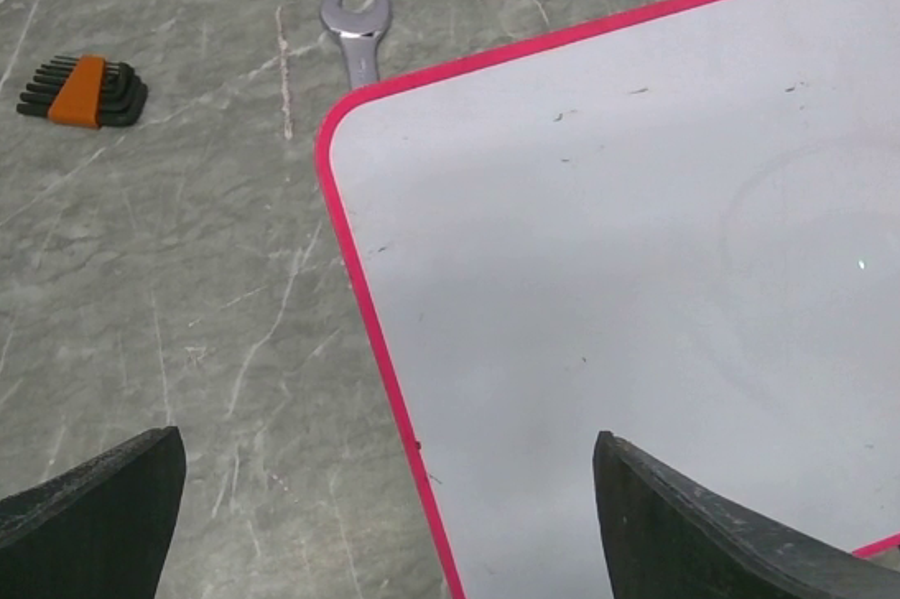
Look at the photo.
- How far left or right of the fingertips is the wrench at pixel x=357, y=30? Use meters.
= left 0.037
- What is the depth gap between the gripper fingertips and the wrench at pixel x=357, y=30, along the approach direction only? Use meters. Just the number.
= 0.390
